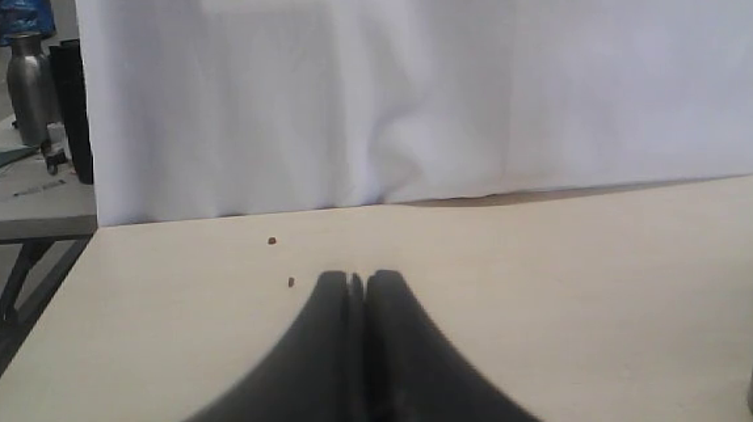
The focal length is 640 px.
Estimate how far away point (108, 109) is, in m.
0.57
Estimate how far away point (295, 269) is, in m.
0.53
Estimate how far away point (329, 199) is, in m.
0.63
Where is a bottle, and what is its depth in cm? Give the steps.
Pixel: (28, 70)
Endpoints: (18, 33), (43, 142)
Size in the image = sqrt((43 - 18)**2 + (142 - 33)**2) = 112 px
Actual size ~ 13.6 cm
Depth = focal length * actual size / size in the image = 640 * 13.6 / 112 = 77.7 cm
